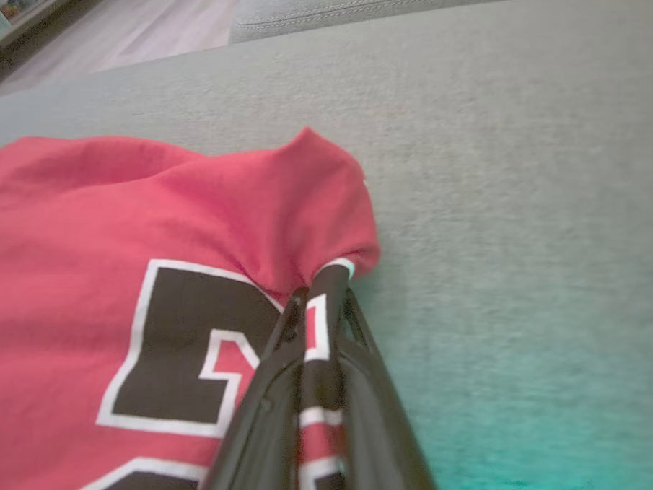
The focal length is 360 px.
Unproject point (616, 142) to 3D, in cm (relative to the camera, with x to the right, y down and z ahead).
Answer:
(9.8, -3.5, 12.2)

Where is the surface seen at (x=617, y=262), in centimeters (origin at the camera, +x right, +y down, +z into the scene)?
(7.8, 0.5, 9.5)

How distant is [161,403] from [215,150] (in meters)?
0.120

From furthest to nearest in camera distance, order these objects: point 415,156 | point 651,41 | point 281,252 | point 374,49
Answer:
point 374,49 > point 651,41 > point 415,156 > point 281,252

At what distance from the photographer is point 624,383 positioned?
3.07 inches

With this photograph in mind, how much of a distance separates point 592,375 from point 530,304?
21 mm

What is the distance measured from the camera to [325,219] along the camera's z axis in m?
0.101

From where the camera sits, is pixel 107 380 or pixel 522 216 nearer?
pixel 107 380

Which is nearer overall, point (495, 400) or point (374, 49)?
point (495, 400)

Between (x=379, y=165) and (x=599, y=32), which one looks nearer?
(x=379, y=165)

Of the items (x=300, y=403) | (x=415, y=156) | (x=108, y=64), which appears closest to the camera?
(x=300, y=403)

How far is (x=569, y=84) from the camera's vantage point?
14.7 cm

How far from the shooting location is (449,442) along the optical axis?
7.8cm

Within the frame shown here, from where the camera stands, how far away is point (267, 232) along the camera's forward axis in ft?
0.330

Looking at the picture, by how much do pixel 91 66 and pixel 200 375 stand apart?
189.4 cm

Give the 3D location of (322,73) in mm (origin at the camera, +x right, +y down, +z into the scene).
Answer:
(-2, -93, 198)

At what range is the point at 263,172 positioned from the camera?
0.336 ft

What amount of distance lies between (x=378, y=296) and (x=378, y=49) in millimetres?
162

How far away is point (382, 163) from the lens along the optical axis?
0.137 m

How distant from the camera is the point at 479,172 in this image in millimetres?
124

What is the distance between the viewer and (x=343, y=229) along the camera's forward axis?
10.1 cm

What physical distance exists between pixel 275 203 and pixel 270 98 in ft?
0.365

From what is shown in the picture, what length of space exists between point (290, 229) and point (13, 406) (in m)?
0.080
